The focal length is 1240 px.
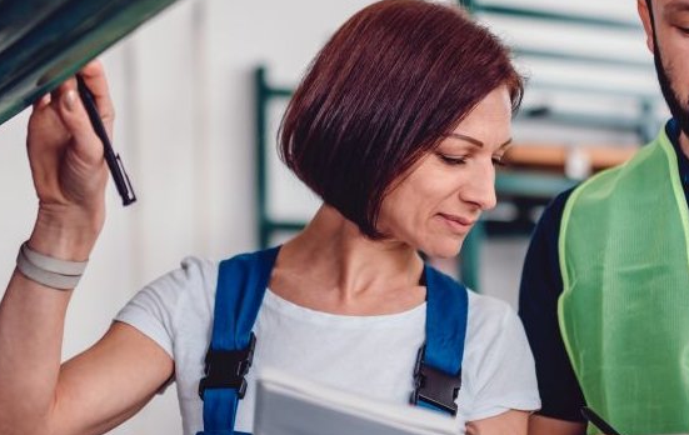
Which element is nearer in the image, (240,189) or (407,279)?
(407,279)

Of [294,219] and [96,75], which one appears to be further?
[294,219]

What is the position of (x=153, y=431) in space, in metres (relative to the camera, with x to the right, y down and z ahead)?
(-0.68, 0.77, 4.43)

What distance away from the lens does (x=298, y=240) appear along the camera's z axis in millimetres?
1477

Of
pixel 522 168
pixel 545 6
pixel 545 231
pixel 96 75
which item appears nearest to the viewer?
pixel 96 75

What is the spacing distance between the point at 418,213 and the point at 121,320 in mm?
341

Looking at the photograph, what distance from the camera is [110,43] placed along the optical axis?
1.93ft

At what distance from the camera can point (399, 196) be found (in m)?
1.35

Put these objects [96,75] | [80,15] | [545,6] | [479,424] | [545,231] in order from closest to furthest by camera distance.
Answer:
[80,15], [96,75], [479,424], [545,231], [545,6]

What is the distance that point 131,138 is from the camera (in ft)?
15.2

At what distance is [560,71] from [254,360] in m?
4.30

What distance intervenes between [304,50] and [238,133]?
0.45 m

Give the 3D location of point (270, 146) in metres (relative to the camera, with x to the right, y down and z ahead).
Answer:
(-0.29, -0.28, 4.85)

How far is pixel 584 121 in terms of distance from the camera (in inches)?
206

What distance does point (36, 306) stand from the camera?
118 centimetres

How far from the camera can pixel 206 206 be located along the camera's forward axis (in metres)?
4.66

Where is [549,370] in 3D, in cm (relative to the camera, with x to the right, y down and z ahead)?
(25, 19, 150)

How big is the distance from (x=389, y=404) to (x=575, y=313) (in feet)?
1.94

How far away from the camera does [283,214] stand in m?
4.82

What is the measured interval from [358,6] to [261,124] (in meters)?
0.76

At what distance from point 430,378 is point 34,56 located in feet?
2.48

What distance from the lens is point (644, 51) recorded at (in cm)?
565

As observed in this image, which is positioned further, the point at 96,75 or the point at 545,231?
the point at 545,231
